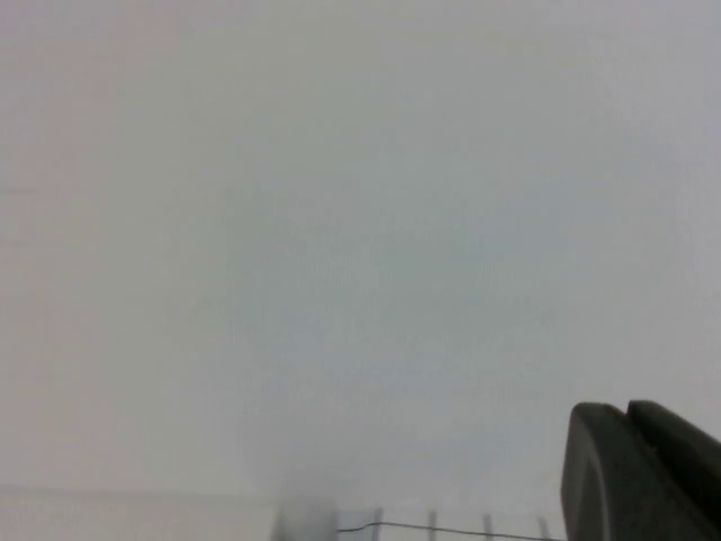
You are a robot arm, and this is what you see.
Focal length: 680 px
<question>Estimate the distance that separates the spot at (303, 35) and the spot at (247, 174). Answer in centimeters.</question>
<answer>approx 11.3 cm</answer>
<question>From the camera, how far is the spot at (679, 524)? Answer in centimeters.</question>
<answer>It's roughly 7.5 cm from the lens.</answer>
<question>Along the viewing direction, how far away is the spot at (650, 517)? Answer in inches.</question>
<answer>Roughly 3.0 in from the viewpoint.</answer>
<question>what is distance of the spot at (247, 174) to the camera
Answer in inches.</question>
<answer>It's roughly 21.2 in from the lens.</answer>
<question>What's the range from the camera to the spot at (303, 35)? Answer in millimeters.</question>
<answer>The depth is 506 mm.</answer>
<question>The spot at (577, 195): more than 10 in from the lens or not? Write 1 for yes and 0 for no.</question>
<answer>1</answer>
